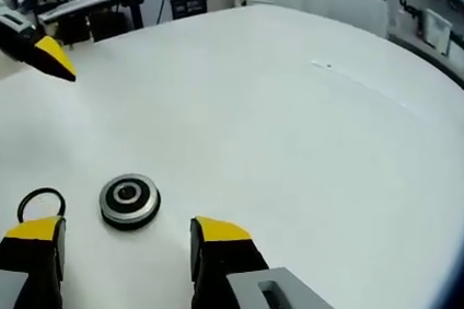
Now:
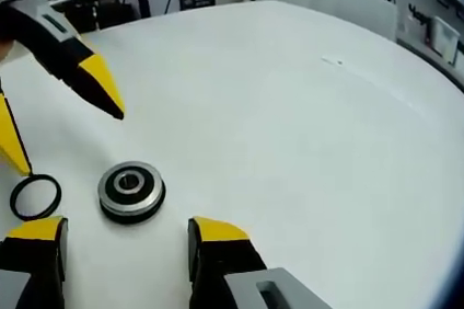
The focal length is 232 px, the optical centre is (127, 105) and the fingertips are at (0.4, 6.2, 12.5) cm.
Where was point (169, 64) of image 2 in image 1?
[161, 75]
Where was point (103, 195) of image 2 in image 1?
[104, 205]
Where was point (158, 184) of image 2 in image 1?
[153, 194]
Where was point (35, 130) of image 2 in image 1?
[35, 145]
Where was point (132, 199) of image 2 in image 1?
[131, 208]
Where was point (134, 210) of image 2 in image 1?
[132, 218]
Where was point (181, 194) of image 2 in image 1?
[175, 201]
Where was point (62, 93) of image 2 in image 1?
[59, 108]
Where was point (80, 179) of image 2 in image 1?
[81, 190]
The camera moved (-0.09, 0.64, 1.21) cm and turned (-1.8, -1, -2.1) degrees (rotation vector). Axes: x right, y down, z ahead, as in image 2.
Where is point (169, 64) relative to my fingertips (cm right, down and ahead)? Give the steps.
Match in image 1: (161, 75)
Lens distortion: small
Without the rotation = (161, 75) rotated by (1.8, 1, 2.1) degrees = (167, 69)
Disparity in y = 69 - 64 = 5 px, too small to triangulate
Depth by eye ~ 32.9 cm
Right of the camera ~ 6.1 cm
Down from the camera ~ -6.0 cm
From the fingertips = (right, down, depth) - fingertips = (6.1, -6.0, 32.9) - (0.4, 6.2, 12.5) = (5.7, -12.2, 20.4) cm
Between the fingers? no
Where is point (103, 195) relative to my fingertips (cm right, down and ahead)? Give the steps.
Match in image 1: (104, 205)
Lens distortion: small
Without the rotation = (104, 205) rotated by (1.8, 1, 2.1) degrees = (105, 195)
Disparity in x = 105 - 103 = 2 px, too small to triangulate
Depth by eye ~ 13.7 cm
Right of the camera ~ -1.5 cm
Down from the camera ~ 5.6 cm
From the fingertips = (right, down, depth) - fingertips = (-1.5, 5.6, 13.7) - (0.4, 6.2, 12.5) = (-1.9, -0.6, 1.2) cm
Between the fingers? maybe
